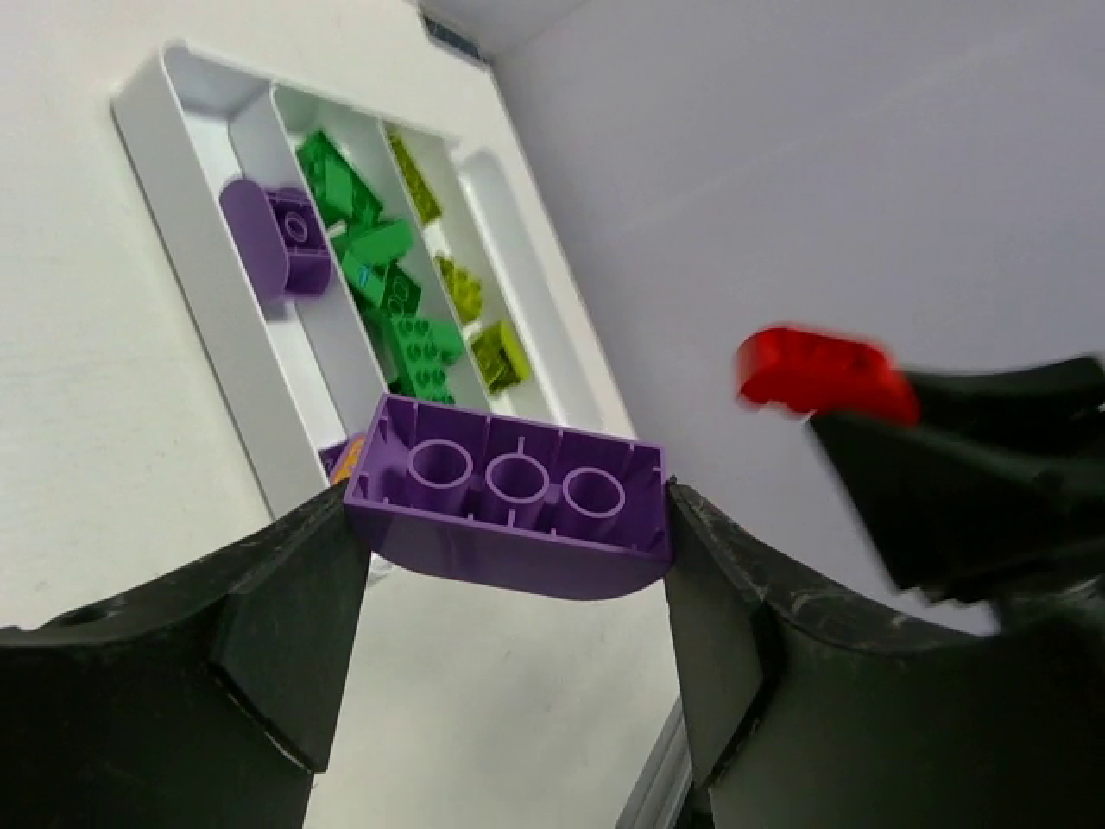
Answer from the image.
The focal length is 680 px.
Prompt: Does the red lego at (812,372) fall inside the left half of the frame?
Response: No.

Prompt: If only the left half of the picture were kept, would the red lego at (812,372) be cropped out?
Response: Yes.

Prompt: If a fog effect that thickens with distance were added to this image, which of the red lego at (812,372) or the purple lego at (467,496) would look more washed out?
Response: The red lego.

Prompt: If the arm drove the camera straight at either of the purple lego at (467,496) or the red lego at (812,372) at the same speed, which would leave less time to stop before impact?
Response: The purple lego.

